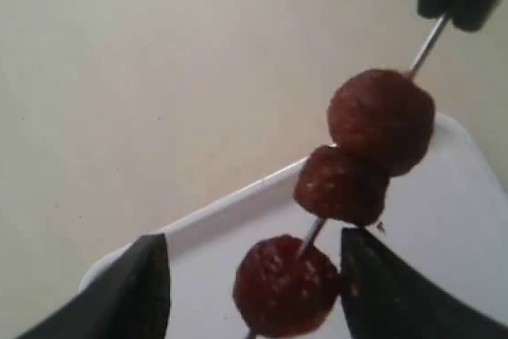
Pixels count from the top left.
Q: Are my fingertips within 0.096 m of the white tray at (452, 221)?
A: no
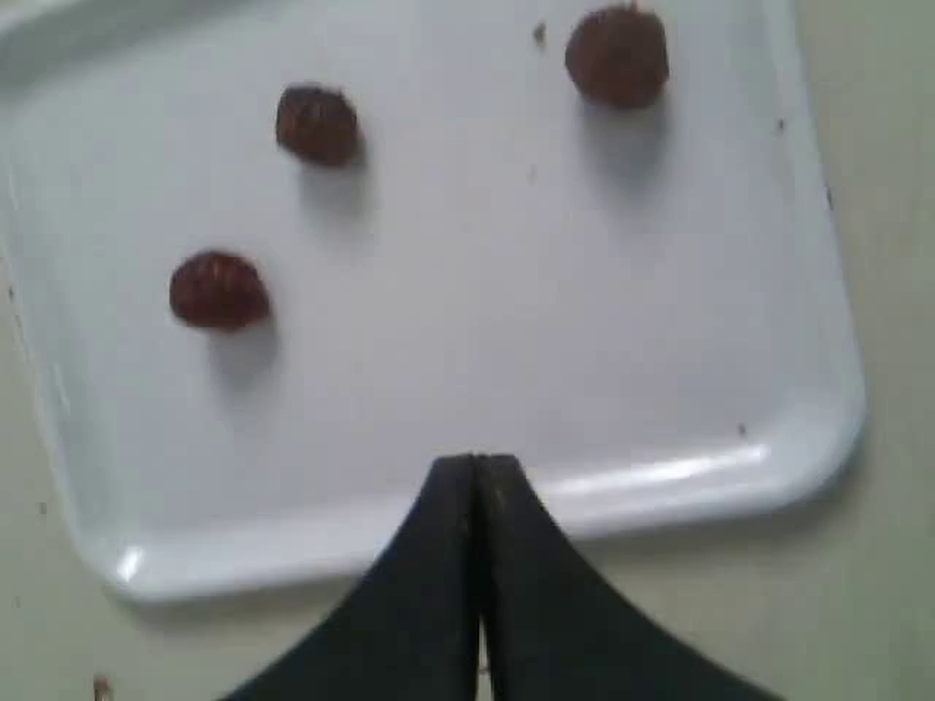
Q: Are my fingertips within 0.05 m of the white tray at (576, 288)?
A: no
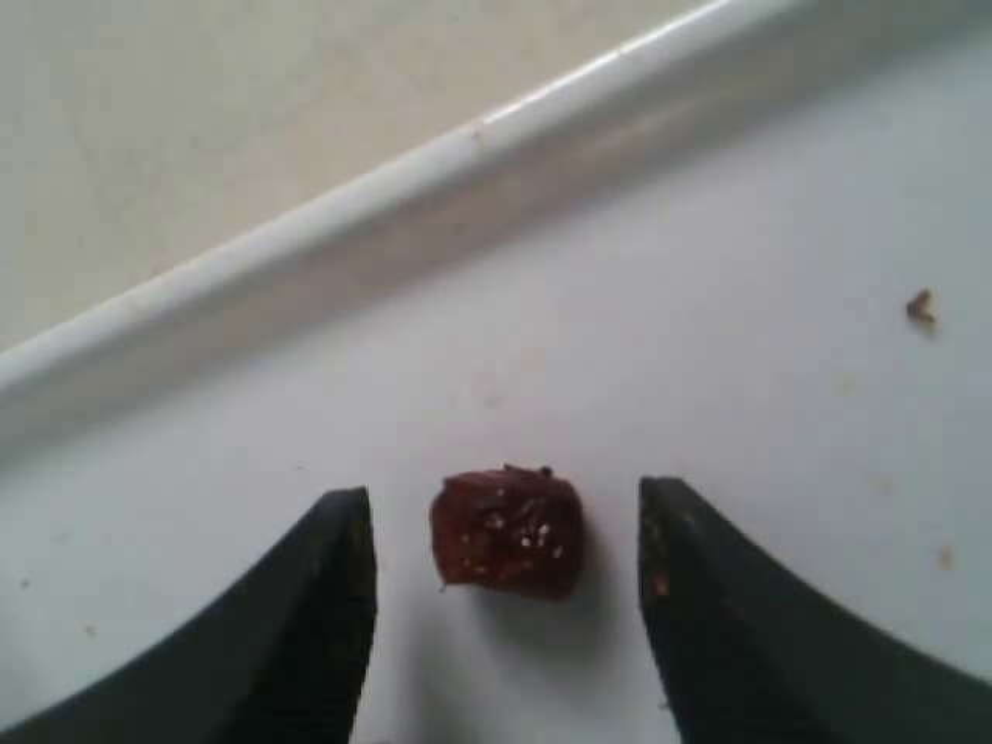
Q: Are my fingertips within 0.07 m of the white tray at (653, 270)?
A: yes
